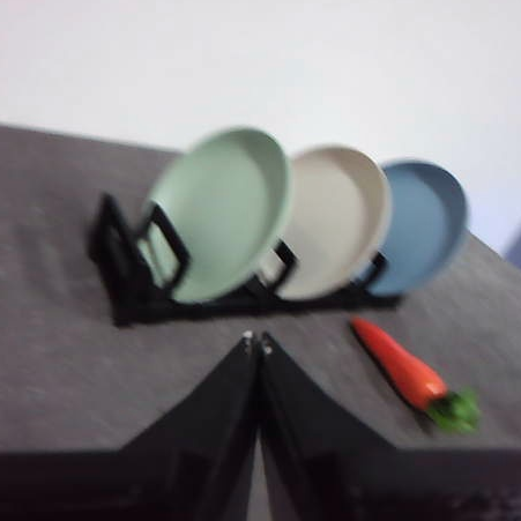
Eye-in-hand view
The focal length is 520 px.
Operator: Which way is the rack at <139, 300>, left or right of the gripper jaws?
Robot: Left
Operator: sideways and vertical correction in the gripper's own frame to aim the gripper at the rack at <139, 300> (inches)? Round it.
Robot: 4 inches to the left, 6 inches down
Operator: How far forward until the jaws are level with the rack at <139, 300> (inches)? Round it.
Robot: 13 inches
